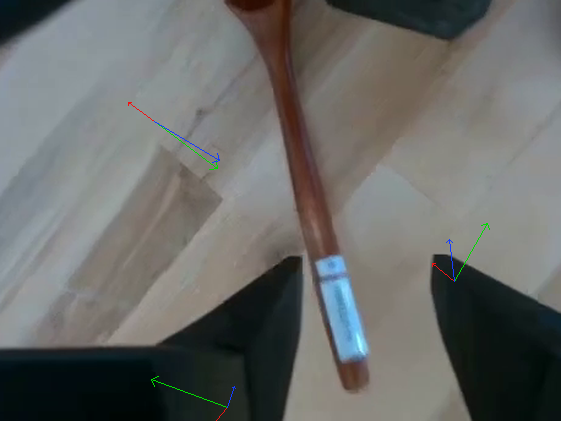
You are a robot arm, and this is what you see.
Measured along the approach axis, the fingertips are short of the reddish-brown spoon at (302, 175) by 69 mm.
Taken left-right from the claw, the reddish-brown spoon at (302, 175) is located 24 mm left.
